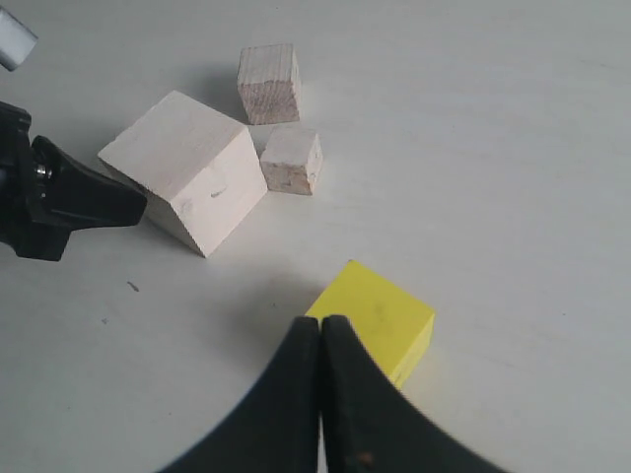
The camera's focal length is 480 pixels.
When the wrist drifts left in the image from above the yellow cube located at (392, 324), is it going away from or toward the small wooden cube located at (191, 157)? toward
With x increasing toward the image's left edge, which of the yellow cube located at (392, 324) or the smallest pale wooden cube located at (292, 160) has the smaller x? the yellow cube
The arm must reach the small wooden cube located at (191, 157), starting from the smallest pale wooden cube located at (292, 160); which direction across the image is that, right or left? left
